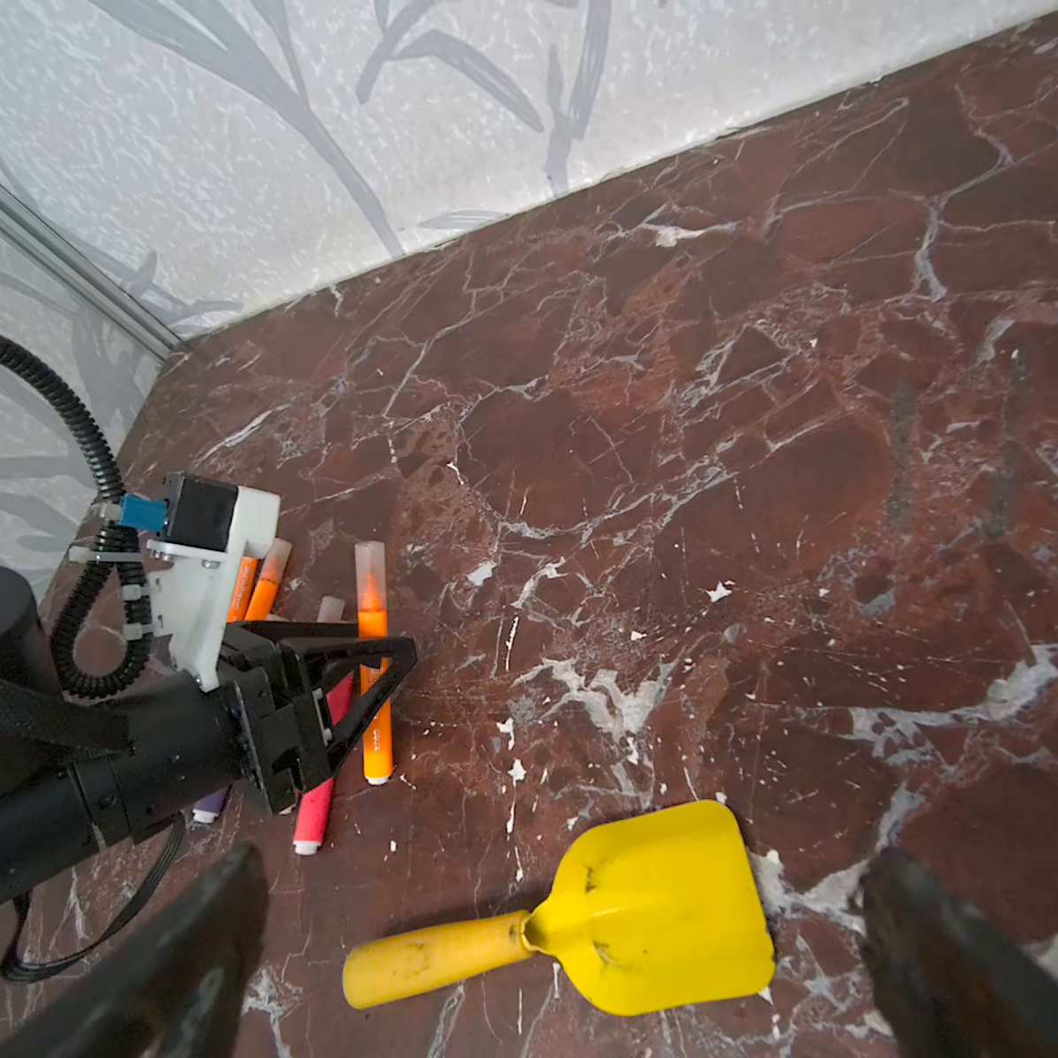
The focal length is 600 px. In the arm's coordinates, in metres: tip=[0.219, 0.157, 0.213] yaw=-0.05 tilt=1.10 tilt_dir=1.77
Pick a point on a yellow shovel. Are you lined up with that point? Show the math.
Yellow shovel: at (648, 897)
Where the gripper would land, going straight down: (758, 914)
Gap right in the image ≈ -0.041 m
Gap up in the image ≈ 0.006 m
Image right, in the arm's axes = (cos(yaw), sin(yaw)) = (cos(-0.05), sin(-0.05)) = (0.999, -0.050)
Image up, in the arm's axes = (-sin(yaw), cos(yaw)) = (0.050, 0.999)
Move = gap right · image right + gap up · image up = -0.041 · (0.999, -0.050) + 0.006 · (0.050, 0.999) = (-0.041, 0.008) m
New position = tip + move = (0.219, 0.157) + (-0.041, 0.008) = (0.178, 0.165) m
Length of the move = √((-0.041)² + 0.008²) = 0.042 m
Lined up (within 0.02 m)? 0.042 ≥ 0.02, so no
